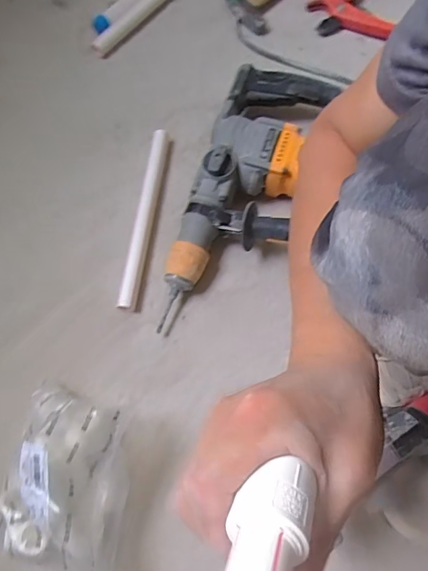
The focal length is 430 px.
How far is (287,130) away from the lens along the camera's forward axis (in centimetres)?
62.3

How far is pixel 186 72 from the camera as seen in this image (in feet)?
2.512

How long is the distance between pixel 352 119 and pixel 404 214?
0.698 ft

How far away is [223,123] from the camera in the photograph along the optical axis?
0.649 metres

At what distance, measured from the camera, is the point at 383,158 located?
0.169 metres

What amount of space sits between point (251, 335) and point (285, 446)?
40.6 centimetres

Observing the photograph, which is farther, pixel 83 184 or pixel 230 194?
pixel 83 184

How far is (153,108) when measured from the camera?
28.79 inches

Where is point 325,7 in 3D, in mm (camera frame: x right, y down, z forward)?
(201, -502, 807)

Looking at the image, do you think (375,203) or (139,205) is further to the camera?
(139,205)

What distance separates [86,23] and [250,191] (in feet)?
1.523

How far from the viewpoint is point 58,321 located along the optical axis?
617 mm

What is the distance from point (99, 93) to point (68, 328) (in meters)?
0.407

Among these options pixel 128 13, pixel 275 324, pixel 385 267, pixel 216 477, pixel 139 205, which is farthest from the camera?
pixel 128 13

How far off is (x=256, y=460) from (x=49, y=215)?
58.1 cm

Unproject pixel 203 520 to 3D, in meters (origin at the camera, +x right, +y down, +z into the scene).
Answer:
(-0.005, 0.106, 0.189)

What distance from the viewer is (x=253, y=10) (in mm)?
782

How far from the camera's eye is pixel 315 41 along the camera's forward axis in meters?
0.796

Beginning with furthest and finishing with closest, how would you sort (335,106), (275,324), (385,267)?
1. (275,324)
2. (335,106)
3. (385,267)

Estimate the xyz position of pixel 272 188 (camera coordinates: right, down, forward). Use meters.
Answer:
(0.088, -0.145, 0.656)

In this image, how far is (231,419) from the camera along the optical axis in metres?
0.208

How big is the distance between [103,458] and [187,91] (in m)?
0.600

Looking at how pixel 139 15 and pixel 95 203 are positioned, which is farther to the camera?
pixel 139 15
